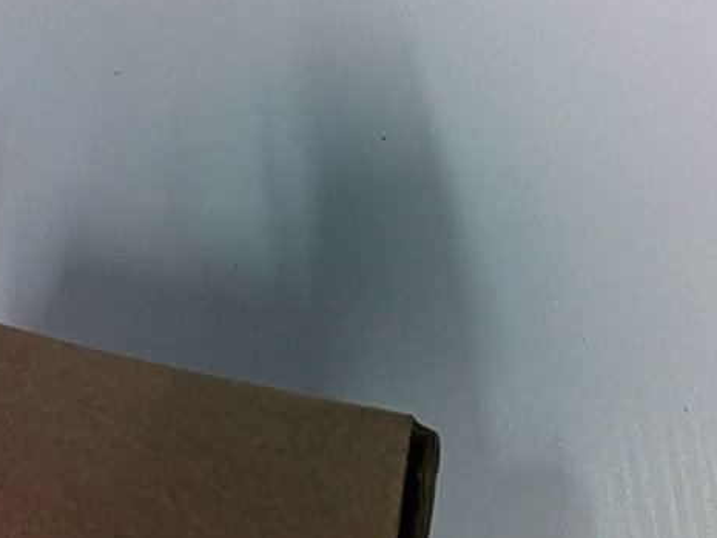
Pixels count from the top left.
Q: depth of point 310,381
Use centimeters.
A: 14 cm.
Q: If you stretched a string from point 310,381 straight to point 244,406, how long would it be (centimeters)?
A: 7 cm.
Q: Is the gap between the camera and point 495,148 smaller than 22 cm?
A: Yes.
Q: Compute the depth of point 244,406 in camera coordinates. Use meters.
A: 0.07 m.
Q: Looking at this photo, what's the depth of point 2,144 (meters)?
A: 0.19 m.
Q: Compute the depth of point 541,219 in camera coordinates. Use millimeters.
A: 138 mm.
